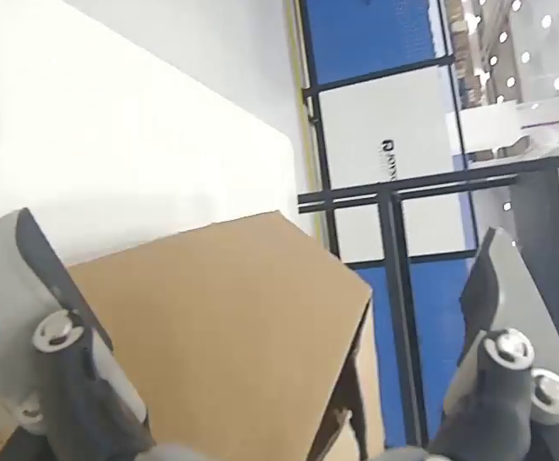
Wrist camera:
please estimate depth for the surface at (415, 348) Answer: 46.0 inches
How far is the surface at (521, 39) located from the surface at (539, 326)? Answer: 226.1 inches
What is the distance between the camera and the surface at (445, 229)? Answer: 111.1 inches
If you measured from the camera, would the surface at (41, 23) or the surface at (539, 326) be closer? Answer: the surface at (539, 326)
Checking: how far is the surface at (200, 10) from my camera right now? Answer: 69.6 inches
What's the camera depth reading for the surface at (395, 201)? Answer: 41.8 inches
Guess how far the surface at (521, 39) is from the lens. Answer: 178.9 inches
